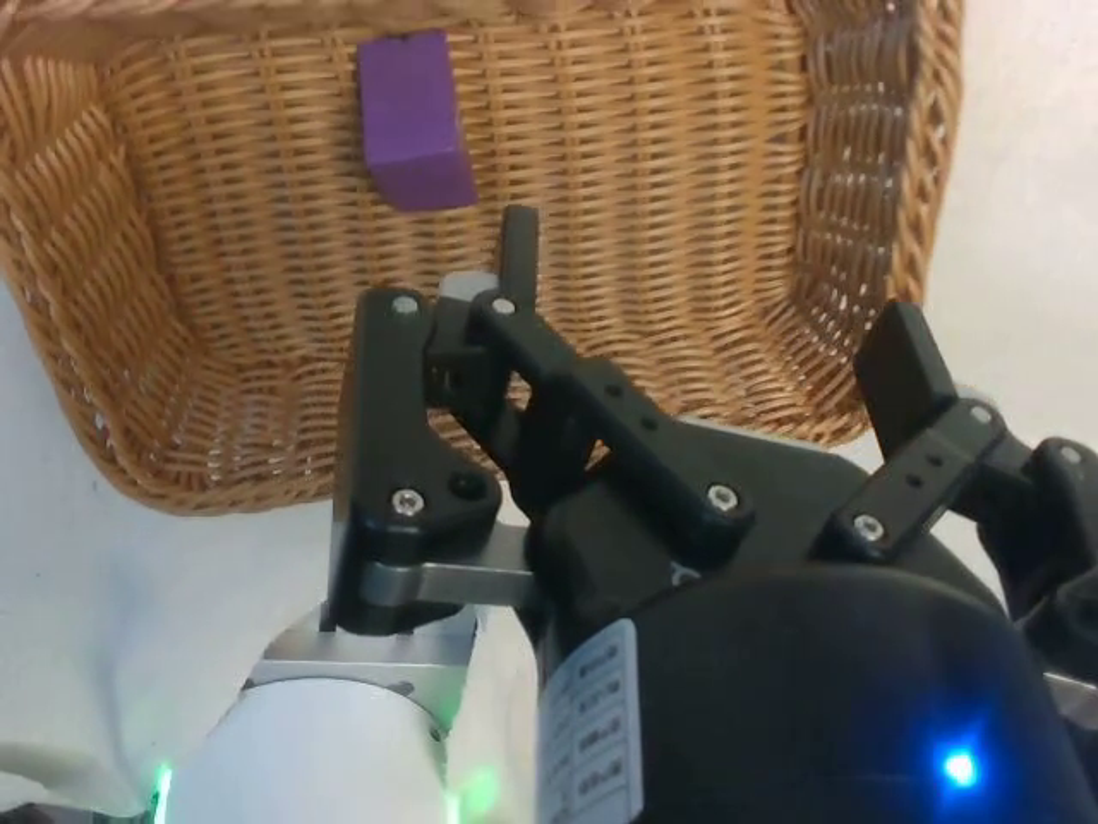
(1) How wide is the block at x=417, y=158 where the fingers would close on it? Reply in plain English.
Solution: Probably around 3.2 cm.
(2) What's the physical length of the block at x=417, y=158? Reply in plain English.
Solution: My estimate is 6.0 cm.
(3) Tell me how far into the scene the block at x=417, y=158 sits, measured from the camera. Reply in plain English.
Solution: Roughly 34.4 cm.
